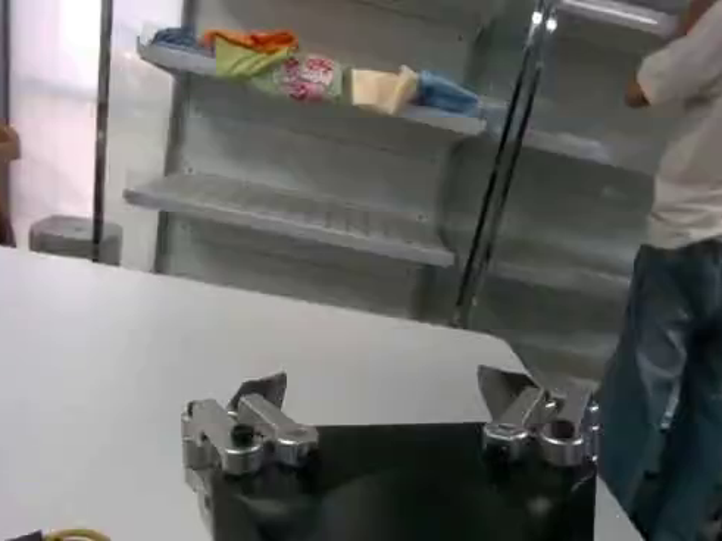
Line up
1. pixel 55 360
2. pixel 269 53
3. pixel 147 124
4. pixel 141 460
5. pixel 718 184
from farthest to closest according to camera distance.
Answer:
pixel 147 124 → pixel 269 53 → pixel 718 184 → pixel 55 360 → pixel 141 460

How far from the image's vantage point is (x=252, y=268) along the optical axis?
1715 mm

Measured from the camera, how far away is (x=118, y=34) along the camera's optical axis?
1.137 meters

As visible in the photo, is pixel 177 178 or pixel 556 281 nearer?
pixel 556 281

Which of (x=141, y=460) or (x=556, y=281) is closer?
(x=141, y=460)

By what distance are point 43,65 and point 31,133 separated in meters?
0.250

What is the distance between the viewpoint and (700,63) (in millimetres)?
953

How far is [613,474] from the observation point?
3.618 ft

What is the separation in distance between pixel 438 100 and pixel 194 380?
1.049 m

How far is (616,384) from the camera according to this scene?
1.096m

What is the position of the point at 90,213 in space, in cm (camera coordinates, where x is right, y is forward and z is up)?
(-105.1, 191.9, 21.9)

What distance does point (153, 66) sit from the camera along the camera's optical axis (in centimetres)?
135.4

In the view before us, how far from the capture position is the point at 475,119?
126.7cm

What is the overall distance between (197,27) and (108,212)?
0.692 metres

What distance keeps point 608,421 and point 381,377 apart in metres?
0.850

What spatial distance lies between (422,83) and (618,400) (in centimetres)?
89.2

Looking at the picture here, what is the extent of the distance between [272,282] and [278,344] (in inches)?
48.05

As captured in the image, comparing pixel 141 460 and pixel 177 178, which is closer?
pixel 141 460

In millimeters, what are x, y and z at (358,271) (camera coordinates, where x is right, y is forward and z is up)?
(-8, 1707, -3)

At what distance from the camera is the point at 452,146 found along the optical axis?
5.240 feet

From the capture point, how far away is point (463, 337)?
65.3 cm

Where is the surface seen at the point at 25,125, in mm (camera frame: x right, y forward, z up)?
(-1244, 1837, 537)

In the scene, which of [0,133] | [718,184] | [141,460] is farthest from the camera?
[0,133]
